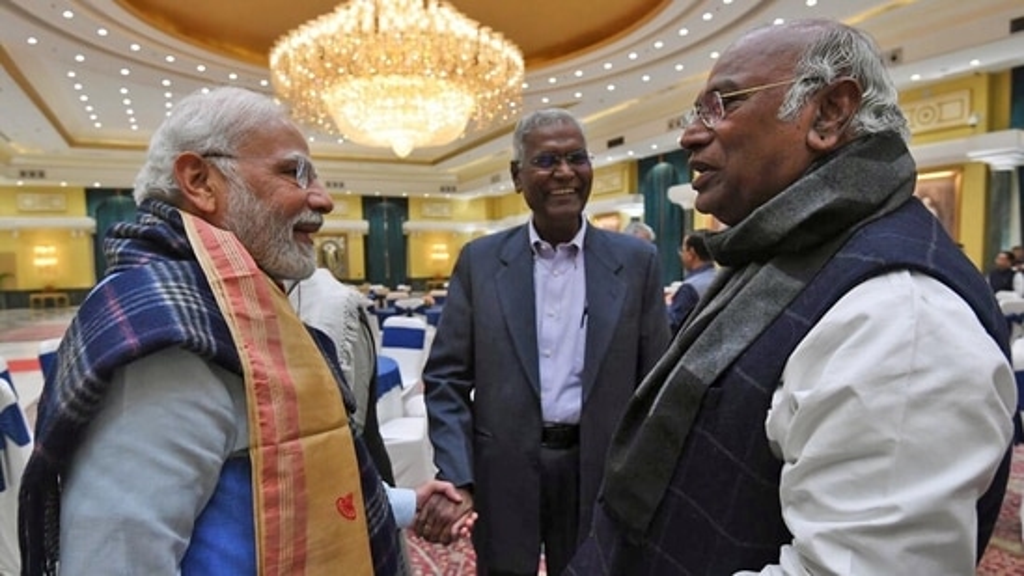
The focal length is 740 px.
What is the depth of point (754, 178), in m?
0.797
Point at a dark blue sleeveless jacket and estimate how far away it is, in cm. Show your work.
Position in the image: (739, 403)
Edge pixels: (635, 575), (944, 235)
Size in the image = sqrt((944 - 635)^2 + (575 - 235)^2) = 459 px
Physical size: about 44.2 cm
Depth = focal length * physical size / size in the image = 740 * 44.2 / 459 = 71.3 cm
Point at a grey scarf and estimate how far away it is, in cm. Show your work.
Position in the image: (747, 310)
Edge pixels: (601, 500), (881, 135)
Size in the image = sqrt((881 - 601)^2 + (500 - 135)^2) = 460 px
Physical size: about 46.2 cm
Depth = focal length * physical size / size in the image = 740 * 46.2 / 460 = 74.3 cm
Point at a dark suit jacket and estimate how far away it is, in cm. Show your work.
Position in the image: (513, 375)
Edge pixels: (480, 550), (595, 230)
Size in the image = sqrt((595 - 480)^2 + (550 - 230)^2) = 340 px
Physical size: about 61.7 cm
Depth = focal length * physical size / size in the image = 740 * 61.7 / 340 = 134.3 cm
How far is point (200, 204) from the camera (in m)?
0.879
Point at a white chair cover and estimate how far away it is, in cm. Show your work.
Position in the image: (405, 347)
Edge pixels: (400, 315), (415, 386)
Size in the image = sqrt((415 - 400)^2 + (386 - 315)^2) = 73 px
Physical size: about 37.2 cm
Depth = focal length * physical size / size in the image = 740 * 37.2 / 73 = 377.1 cm
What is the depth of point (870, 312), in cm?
62.6
